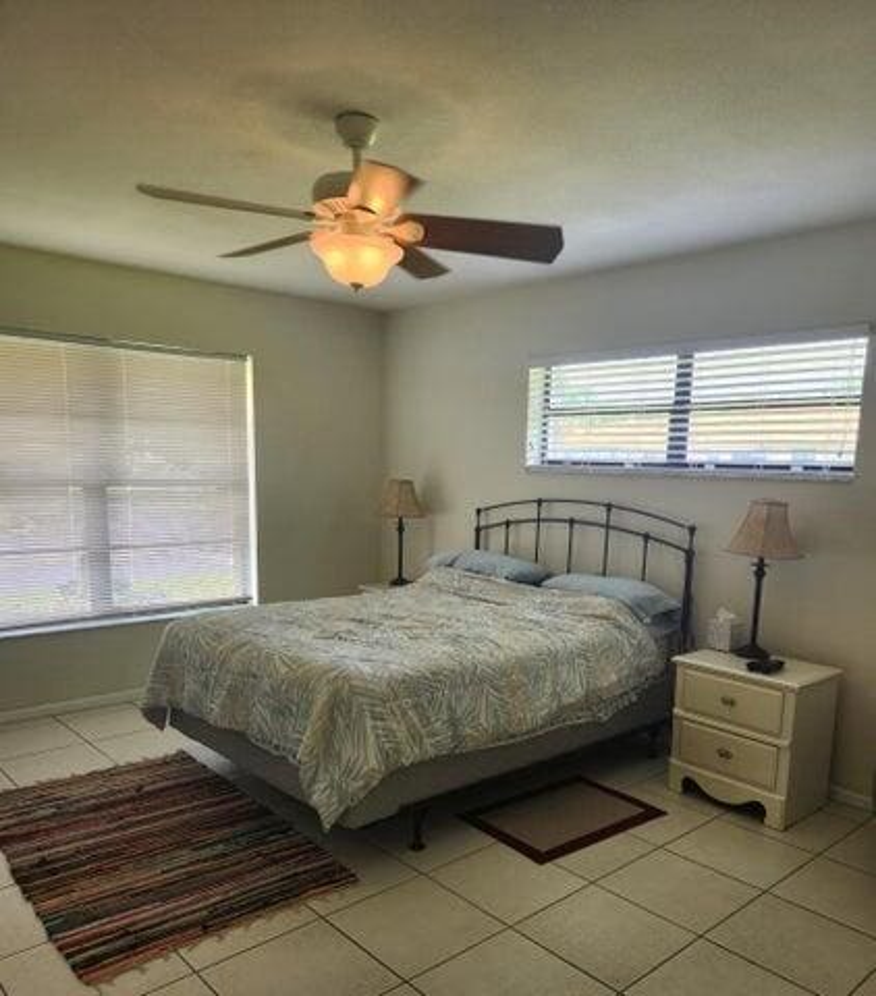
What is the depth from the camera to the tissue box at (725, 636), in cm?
350.0
